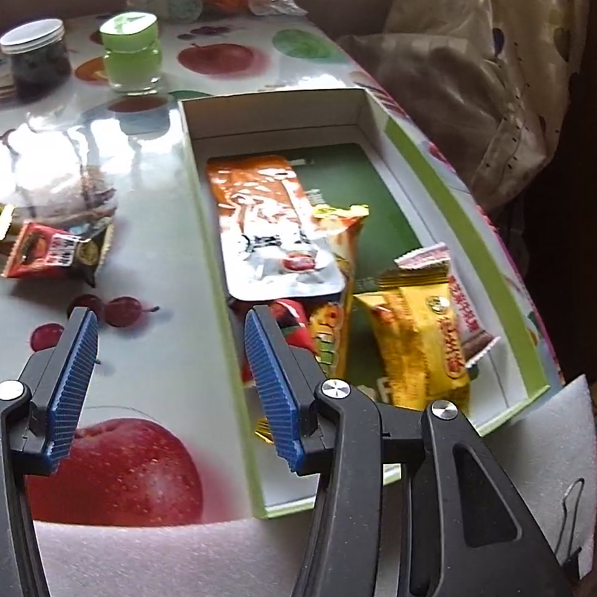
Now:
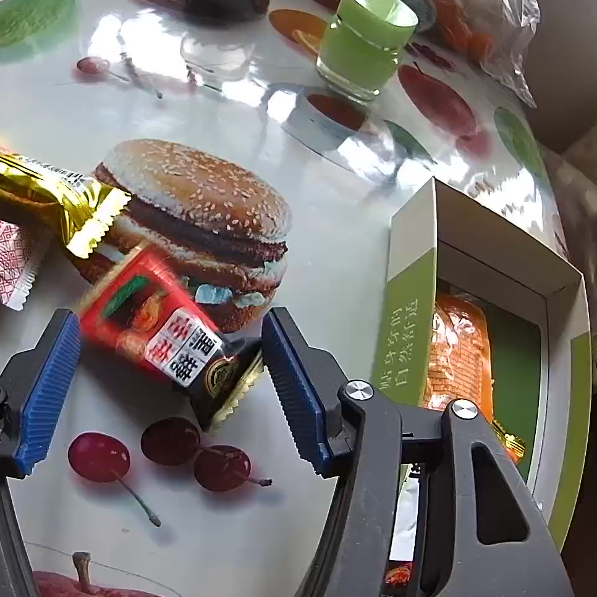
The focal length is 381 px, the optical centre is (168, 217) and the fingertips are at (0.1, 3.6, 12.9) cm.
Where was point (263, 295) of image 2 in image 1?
[109, 217]
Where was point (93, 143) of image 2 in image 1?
out of view
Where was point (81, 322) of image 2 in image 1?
[10, 272]
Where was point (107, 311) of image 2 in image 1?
[22, 260]
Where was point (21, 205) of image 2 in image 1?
out of view
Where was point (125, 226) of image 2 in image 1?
[18, 222]
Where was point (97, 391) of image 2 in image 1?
[34, 304]
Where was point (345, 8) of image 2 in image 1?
[107, 41]
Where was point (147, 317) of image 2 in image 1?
[41, 248]
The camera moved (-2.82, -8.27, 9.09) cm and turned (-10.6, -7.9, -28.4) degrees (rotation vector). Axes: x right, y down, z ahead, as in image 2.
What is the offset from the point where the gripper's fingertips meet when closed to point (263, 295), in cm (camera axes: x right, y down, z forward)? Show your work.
In image 1: (109, 217)
Lens distortion: small
With the camera's turn undone = (109, 217) rotated by (10.6, 7.9, 28.4) degrees = (184, 133)
Disparity in y = 133 - 295 = -162 px
Pixels from centre = 133 - 217 = -84 px
Depth = (focal length × move down - pixels from centre × move ahead) / disparity = (381 × (-8.27) - (-84) × 9.09) / (-162) = (-3150.87 - (-763.56)) / (-162) = -2387.31 / (-162) = 14.7 cm
Right of the camera = (x - centre x) × depth / focal length = (263 - 168) × 14.7 / 381 = 3.7 cm
Down from the camera = (y - centre y) × depth / focal length = (295 - 217) × 14.7 / 381 = 3.0 cm
Offset = (right, down, depth) - fingertips = (3.7, 3.0, 14.7) - (0.1, 3.6, 12.9) = (3.6, -0.6, 1.8) cm
Between the fingers? no
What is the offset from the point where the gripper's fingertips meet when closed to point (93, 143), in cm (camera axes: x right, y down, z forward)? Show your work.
In image 1: out of view, so can't triangulate
Depth ≈ 17.6 cm
Right of the camera ≈ -3.6 cm
Down from the camera ≈ -3.5 cm
Offset = (right, down, depth) - fingertips = (-3.6, -3.5, 17.6) - (0.1, 3.6, 12.9) = (-3.7, -7.1, 4.7) cm
Between the fingers? no
